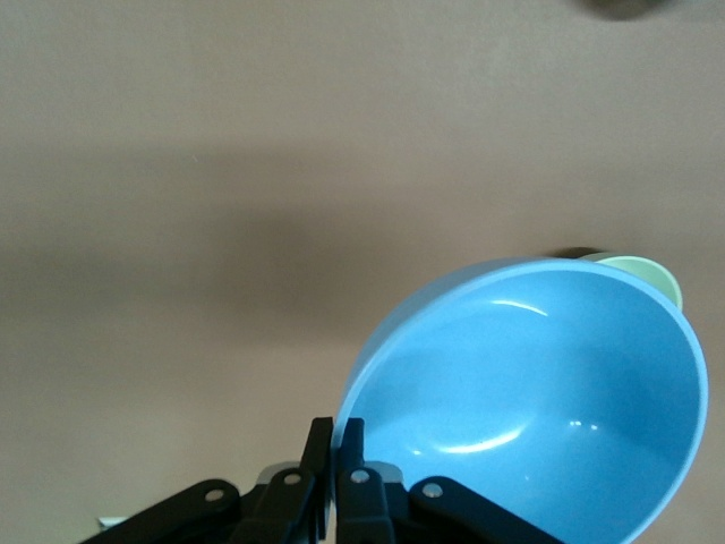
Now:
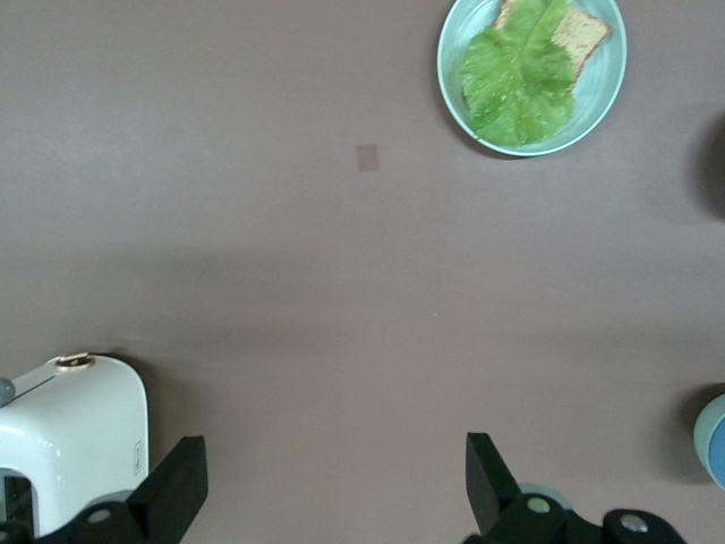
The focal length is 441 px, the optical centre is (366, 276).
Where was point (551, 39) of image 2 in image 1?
out of view
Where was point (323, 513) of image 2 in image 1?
[104, 405]
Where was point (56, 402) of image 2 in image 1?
out of view
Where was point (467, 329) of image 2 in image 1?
[239, 175]
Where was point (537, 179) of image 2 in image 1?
out of view
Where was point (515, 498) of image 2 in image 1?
on the gripper
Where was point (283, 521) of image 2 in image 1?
[59, 415]
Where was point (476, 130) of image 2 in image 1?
out of view
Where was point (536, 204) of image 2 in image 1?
out of view
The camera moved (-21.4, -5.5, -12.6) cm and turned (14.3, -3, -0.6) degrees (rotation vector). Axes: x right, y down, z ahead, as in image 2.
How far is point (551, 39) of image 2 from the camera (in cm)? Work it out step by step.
Match in image 1: out of view, so can't triangulate
Depth by eye ≈ 43.5 cm
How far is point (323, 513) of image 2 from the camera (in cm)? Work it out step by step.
Match in image 1: (104, 405)
Lens distortion: small
Corrected for the turn = (104, 405) rotated by (-14.3, 3, 0.6) degrees = (105, 527)
Parallax in x = 105 − 323 = -218 px
Pixels from centre = 105 − 366 = -261 px
Depth = (focal length × move right − pixels from centre × move ahead) ÷ parallax = (441 × (-21.4) − (-261) × (-12.6)) ÷ (-218) = (-9437.4 − 3288.6) ÷ (-218) = -12726 ÷ (-218) = 58.4 cm
